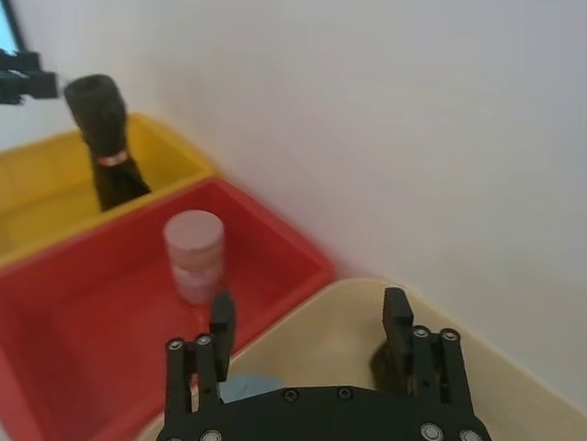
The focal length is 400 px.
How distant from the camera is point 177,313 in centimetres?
36.8

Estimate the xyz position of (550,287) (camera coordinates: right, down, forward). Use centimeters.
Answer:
(15.7, 4.1, 24.0)

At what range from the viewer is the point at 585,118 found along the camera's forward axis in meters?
0.190

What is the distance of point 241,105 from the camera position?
0.374 m

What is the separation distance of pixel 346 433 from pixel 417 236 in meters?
0.218

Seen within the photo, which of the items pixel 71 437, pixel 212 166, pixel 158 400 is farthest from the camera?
pixel 212 166

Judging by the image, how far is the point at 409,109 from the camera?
0.842 ft

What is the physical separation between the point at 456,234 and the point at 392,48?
13.1cm

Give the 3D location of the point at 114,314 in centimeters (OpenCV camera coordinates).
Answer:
(-16.2, 8.5, 35.8)

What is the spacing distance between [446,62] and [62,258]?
0.324 metres

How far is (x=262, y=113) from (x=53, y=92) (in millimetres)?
163

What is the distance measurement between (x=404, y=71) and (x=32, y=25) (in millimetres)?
763

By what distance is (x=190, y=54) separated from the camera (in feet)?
1.304

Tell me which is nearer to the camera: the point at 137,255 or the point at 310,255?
the point at 310,255

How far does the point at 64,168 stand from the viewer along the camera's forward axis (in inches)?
18.41

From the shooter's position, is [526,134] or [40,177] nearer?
[526,134]

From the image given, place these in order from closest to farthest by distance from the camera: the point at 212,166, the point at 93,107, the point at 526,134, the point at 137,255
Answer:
the point at 526,134
the point at 93,107
the point at 137,255
the point at 212,166

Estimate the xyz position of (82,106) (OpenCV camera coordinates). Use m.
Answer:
(-0.186, -0.100, 0.348)

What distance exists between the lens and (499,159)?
229mm

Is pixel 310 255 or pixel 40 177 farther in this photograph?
pixel 40 177

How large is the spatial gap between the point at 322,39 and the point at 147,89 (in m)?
0.299

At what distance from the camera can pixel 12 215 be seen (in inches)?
17.45

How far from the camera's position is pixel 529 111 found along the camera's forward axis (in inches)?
8.11
